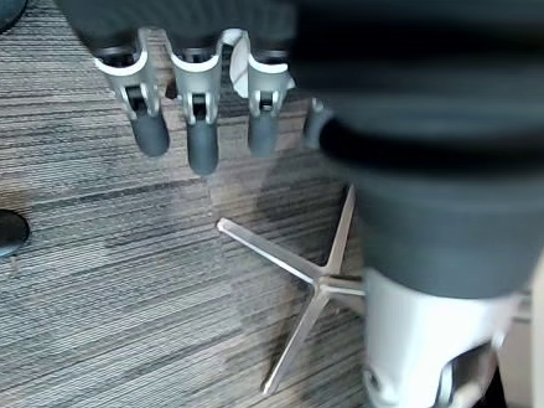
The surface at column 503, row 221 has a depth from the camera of 0.058 m.
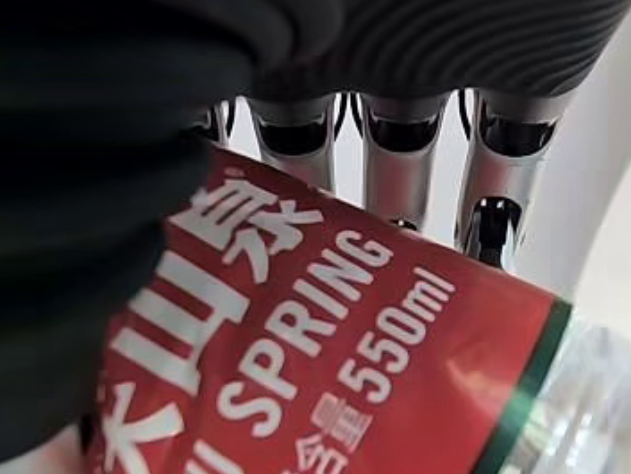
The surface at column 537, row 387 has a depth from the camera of 0.073 m.
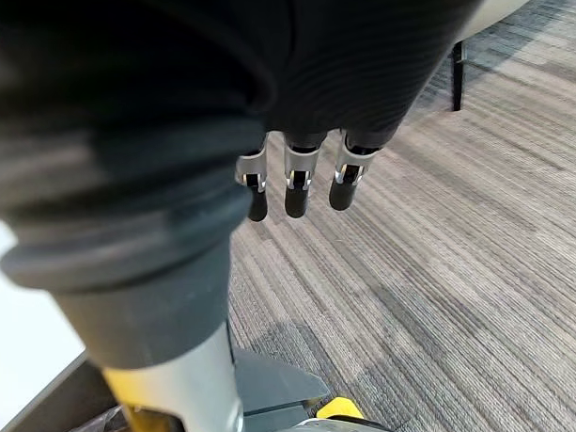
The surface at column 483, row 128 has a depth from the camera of 0.620 m.
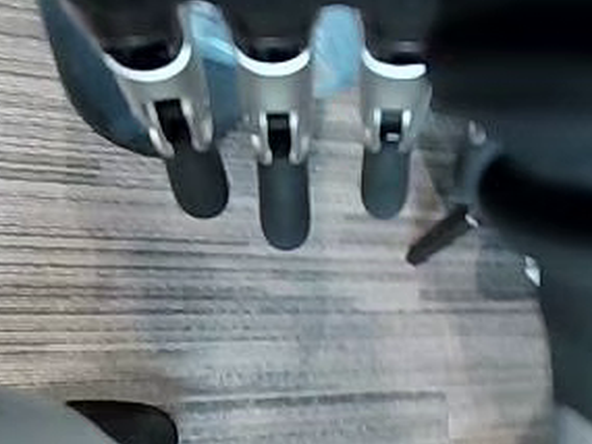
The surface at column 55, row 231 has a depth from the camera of 0.585 m.
